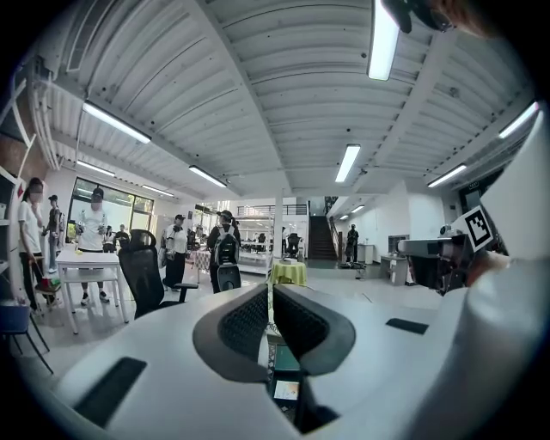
1. Which sits in front relative to the camera, point (322, 170) or point (247, 107)?
Going with point (247, 107).
2. Please tell me whether point (265, 169) or point (363, 170) is farther from the camera.
The more distant is point (265, 169).
3. I want to know how far point (190, 177) is from the camera.
Depth: 3.4 m.
4. How far is point (291, 149) from me, looking through this camera?
2.3 m from the camera.
5. Give me the depth of point (163, 172).
Depth: 2.9 m.
